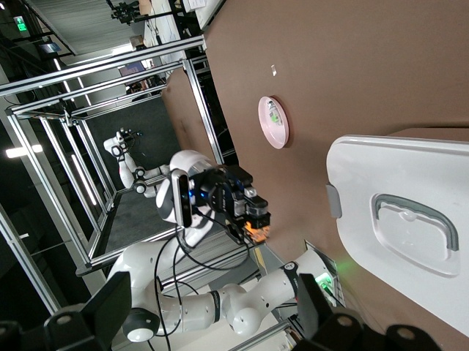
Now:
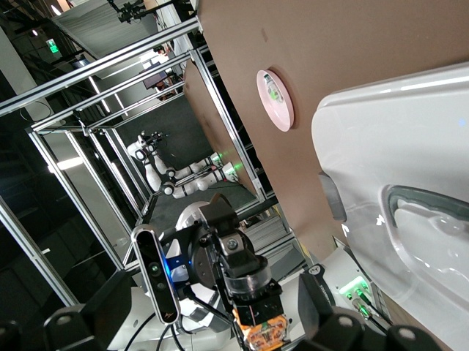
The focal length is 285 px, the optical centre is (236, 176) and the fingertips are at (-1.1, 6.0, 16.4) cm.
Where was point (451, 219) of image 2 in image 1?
[410, 212]
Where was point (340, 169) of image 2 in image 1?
[345, 182]
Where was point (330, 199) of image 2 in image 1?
[331, 202]
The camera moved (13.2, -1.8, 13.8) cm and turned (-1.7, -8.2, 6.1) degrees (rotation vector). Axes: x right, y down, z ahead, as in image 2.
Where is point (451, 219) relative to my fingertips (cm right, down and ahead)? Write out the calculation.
Same point in image 1: (410, 212)
Lens distortion: small
With the camera's turn undone = (410, 212) rotated by (1.7, 8.2, -6.1) degrees = (474, 184)
Shift in y = 184 - 219 = -35 px
Pixels from centre = 184 - 176 = 8 px
Depth = (focal length × move down - pixels from centre × move ahead) / shift = (285 × (-1.8) - 8 × 13.8) / (-35) = (-513 - 110.4) / (-35) = -623.4 / (-35) = 17.8 cm
Right of the camera ≈ 13.6 cm
Down from the camera ≈ 2.7 cm
From the fingertips = (right, down, depth) - fingertips = (13.6, 2.7, 17.8) - (-1.1, 6.0, 16.4) = (14.7, -3.3, 1.4) cm
Between the fingers? no
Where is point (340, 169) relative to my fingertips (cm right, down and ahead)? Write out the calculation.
Same point in image 1: (345, 182)
Lens distortion: small
With the camera's turn undone = (345, 182) rotated by (1.7, 8.2, -6.1) degrees = (394, 159)
Shift in x = 394 - 340 = 54 px
Pixels from centre = 394 - 236 = 158 px
Depth = (focal length × move right - pixels from centre × move ahead) / shift = (285 × 13.2 - 158 × 13.8) / 54 = (3762 - 2180.4) / 54 = 1581.6 / 54 = 29.3 cm
Right of the camera = (x - centre x) × depth / focal length = (340 - 236) × 29.3 / 285 = 10.7 cm
Down from the camera = (y - centre y) × depth / focal length = (169 - 176) × 29.3 / 285 = -0.7 cm
From the fingertips = (right, down, depth) - fingertips = (10.7, -0.7, 29.3) - (-1.1, 6.0, 16.4) = (11.8, -6.7, 12.9) cm
Between the fingers? no
